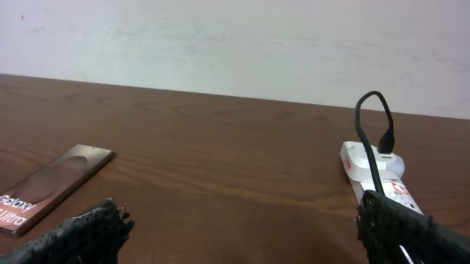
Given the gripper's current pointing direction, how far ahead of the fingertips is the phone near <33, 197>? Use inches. about 6.6 inches
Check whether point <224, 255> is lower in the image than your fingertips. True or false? true
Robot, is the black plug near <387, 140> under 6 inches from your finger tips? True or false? false
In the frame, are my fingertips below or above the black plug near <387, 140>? below
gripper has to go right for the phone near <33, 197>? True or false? false
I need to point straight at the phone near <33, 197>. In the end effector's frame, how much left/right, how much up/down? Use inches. 10.2 inches left; 5.3 inches down
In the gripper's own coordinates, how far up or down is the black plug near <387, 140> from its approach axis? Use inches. 3.0 inches down
